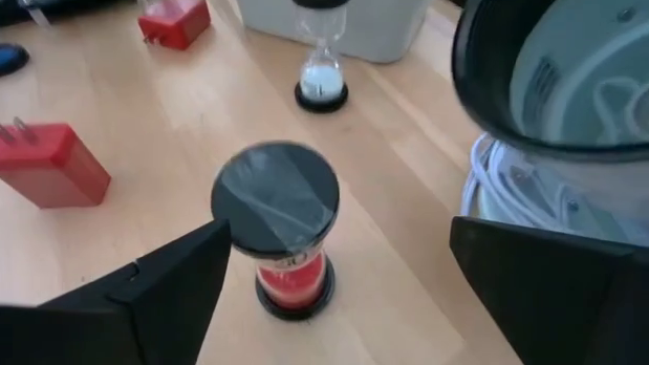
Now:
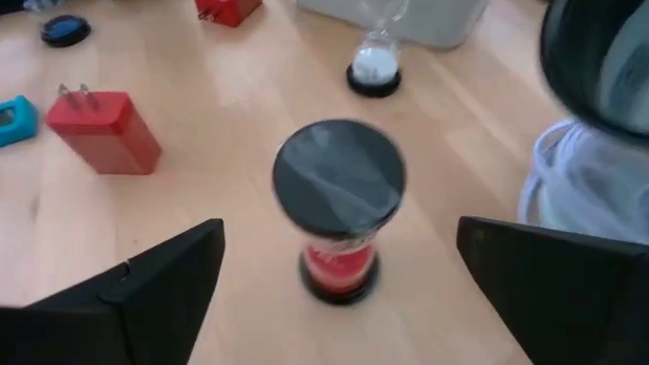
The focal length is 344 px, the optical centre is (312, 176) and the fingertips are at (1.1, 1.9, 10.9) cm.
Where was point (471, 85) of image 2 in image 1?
[412, 96]
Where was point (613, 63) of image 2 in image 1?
[522, 75]
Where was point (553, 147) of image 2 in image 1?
[487, 151]
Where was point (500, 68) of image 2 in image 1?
[438, 79]
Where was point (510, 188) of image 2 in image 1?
[452, 191]
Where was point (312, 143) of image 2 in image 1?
[250, 167]
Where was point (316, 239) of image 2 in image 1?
[258, 260]
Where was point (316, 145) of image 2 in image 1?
[253, 169]
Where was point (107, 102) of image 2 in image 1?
[45, 134]
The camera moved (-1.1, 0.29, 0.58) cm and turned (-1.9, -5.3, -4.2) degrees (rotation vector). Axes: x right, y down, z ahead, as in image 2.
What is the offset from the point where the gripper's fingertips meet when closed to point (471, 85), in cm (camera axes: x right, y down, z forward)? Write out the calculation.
Match in image 1: (412, 96)
Lens distortion: small
Without the rotation = (412, 96) rotated by (1.9, 5.3, 4.2) degrees = (455, 90)
Disparity in x = 455 - 471 = -16 px
Pixels from centre = 455 - 312 = 143 px
Depth = (focal length * move right - pixels from centre * move ahead) / disparity = (344 * (-1.1) - 143 * 0.58) / (-16) = (-378.4 - 82.94) / (-16) = -461.34 / (-16) = 28.8 cm
Right of the camera = (x - centre x) * depth / focal length = (471 - 312) * 28.8 / 344 = 13.3 cm
Down from the camera = (y - centre y) * depth / focal length = (85 - 176) * 28.8 / 344 = -7.6 cm
Offset = (right, down, depth) - fingertips = (13.3, -7.6, 28.8) - (1.1, 1.9, 10.9) = (12.2, -9.5, 17.9) cm
Between the fingers? no
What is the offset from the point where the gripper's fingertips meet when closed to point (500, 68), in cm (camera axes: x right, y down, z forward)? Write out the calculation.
Match in image 1: (438, 79)
Lens distortion: small, but there's too little parallax to triangulate reliably
Estimated depth: about 29.0 cm
Right of the camera: about 16.0 cm
Down from the camera: about -9.2 cm
Offset = (right, down, depth) - fingertips = (16.0, -9.2, 29.0) - (1.1, 1.9, 10.9) = (14.9, -11.1, 18.1) cm
Between the fingers? no
